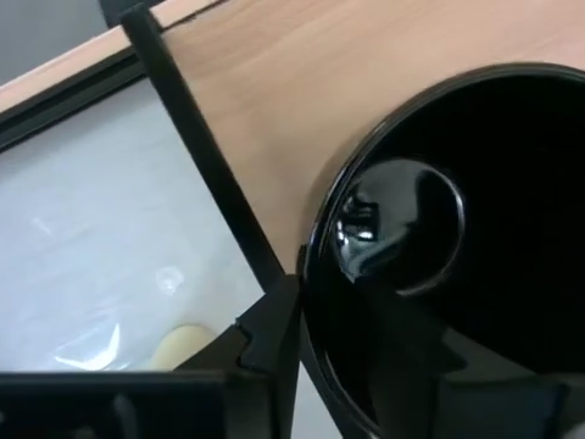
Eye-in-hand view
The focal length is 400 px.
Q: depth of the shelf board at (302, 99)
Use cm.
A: 18.6
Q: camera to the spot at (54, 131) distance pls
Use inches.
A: 12.5
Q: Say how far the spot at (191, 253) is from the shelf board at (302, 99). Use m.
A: 0.200
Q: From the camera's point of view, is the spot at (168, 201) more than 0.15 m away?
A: yes
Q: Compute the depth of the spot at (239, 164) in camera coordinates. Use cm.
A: 18.7
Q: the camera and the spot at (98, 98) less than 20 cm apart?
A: no
